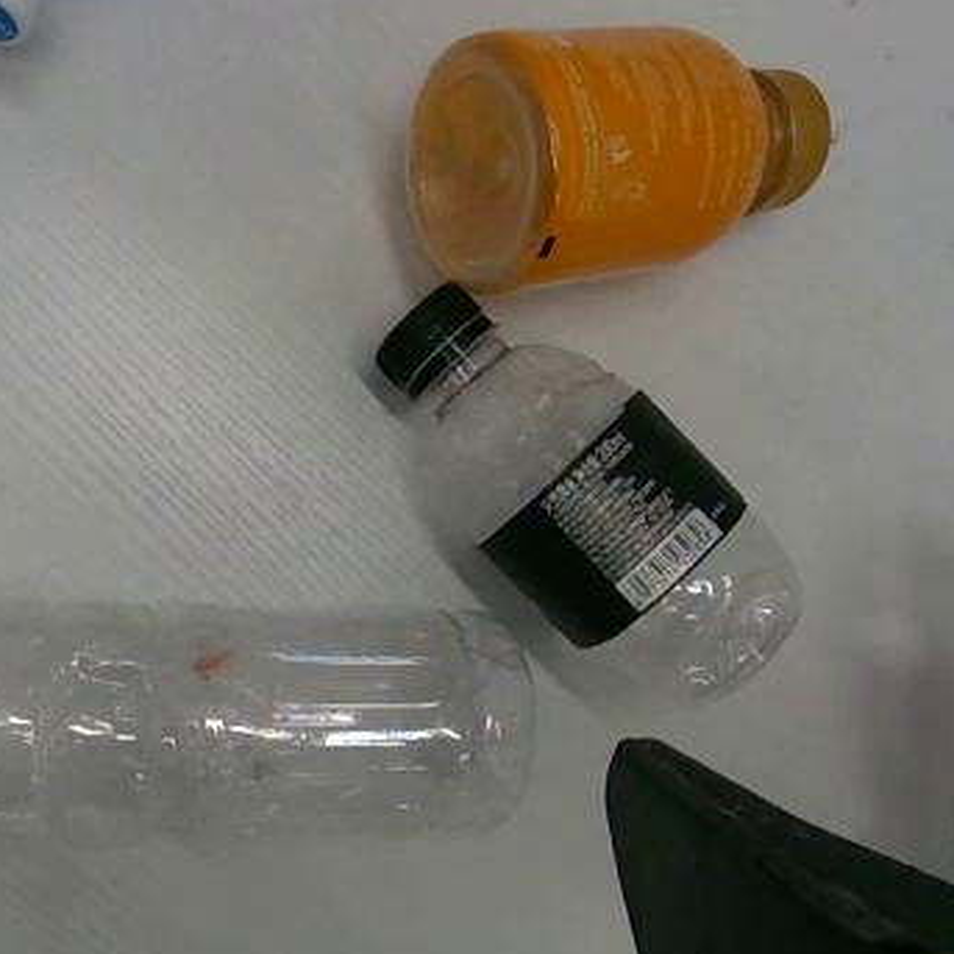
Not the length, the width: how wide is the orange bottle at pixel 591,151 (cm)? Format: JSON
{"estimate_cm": 5.7}
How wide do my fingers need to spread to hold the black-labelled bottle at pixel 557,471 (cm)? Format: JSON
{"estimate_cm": 5.9}
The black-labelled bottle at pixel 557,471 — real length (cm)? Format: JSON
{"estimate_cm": 13.4}
